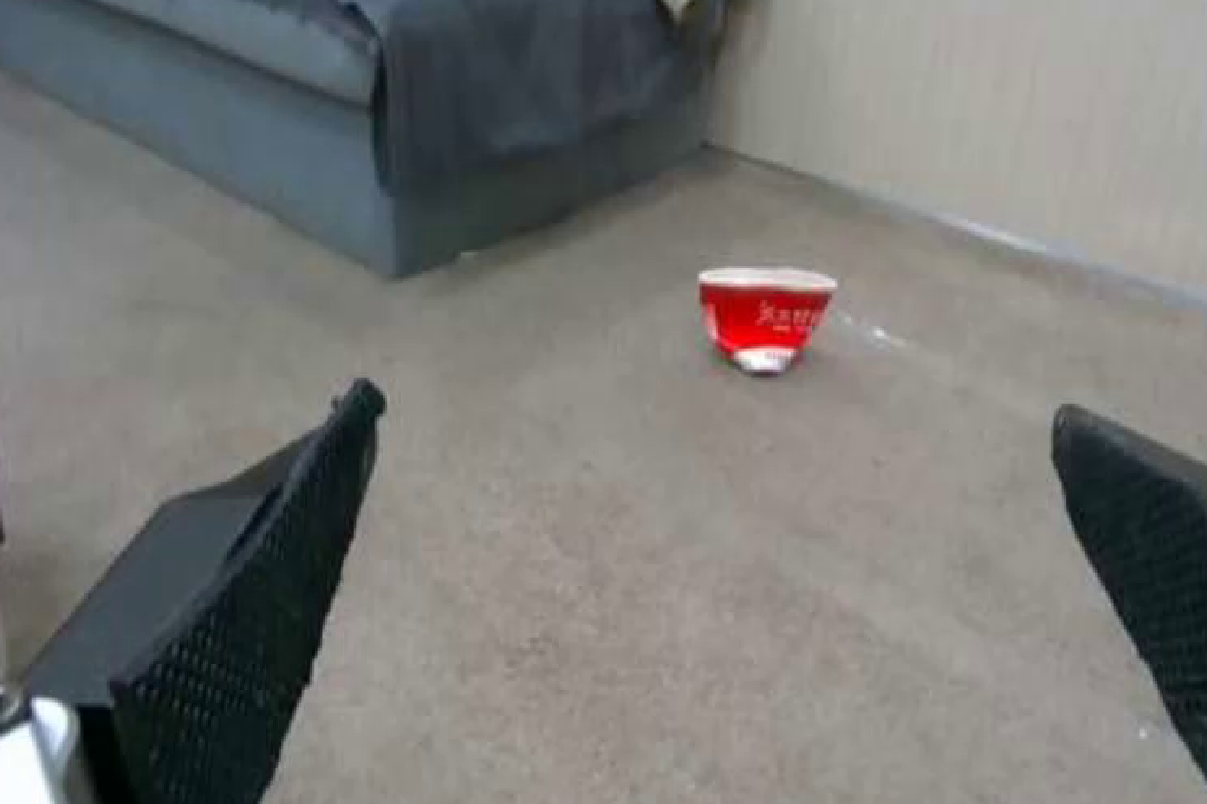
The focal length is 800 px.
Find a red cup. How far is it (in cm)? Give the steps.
Location: (762, 311)
Edge pixels: (705, 321), (819, 321)
Apparent size = 819 − 705 = 114 px
Real size ≈ 13.1 cm
Distance = focal length × real size / apparent size = 800 × 13.1 / 114 = 91.9 cm
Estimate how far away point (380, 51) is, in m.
0.86
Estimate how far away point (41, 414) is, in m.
0.77
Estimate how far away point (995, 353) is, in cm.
98.6
